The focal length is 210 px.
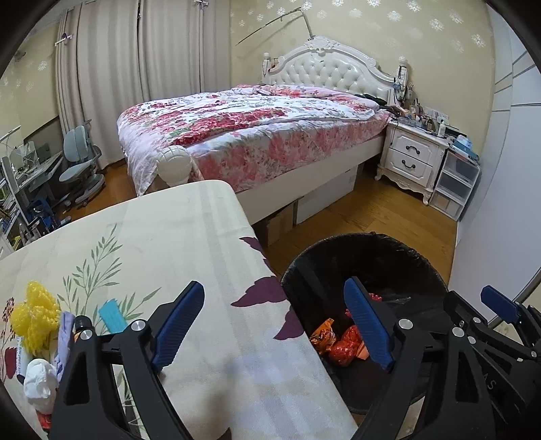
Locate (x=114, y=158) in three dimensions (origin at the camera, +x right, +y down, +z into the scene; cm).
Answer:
(-203.4, -89.2, 200.9)

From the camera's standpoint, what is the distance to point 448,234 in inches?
43.69

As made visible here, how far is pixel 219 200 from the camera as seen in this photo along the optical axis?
275mm

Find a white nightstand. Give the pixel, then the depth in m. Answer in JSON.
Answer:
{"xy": [412, 155], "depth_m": 1.276}

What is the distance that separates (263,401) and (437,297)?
0.963 feet

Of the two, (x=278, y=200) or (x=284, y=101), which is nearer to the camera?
(x=278, y=200)

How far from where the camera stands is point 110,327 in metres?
0.12

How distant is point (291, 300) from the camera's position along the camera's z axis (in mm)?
257

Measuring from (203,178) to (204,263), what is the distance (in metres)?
0.43

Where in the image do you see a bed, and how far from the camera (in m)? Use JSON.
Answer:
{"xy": [257, 135], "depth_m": 0.625}

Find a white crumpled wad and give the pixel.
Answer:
(39,379)

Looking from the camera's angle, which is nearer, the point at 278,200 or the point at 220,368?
the point at 220,368

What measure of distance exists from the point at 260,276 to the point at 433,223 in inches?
62.49

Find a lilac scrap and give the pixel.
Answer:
[66, 331]

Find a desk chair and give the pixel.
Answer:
(79, 162)

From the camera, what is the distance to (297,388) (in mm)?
111

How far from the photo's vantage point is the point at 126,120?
1.12m

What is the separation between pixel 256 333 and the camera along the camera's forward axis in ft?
0.47

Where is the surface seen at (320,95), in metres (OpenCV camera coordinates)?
(0.389, -1.046, 1.381)

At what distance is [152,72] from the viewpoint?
5.663 ft

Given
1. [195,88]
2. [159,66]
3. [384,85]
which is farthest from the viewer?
[195,88]

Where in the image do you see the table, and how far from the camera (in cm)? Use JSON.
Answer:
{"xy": [209, 270], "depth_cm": 18.6}

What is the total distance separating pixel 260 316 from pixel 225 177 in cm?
53.0
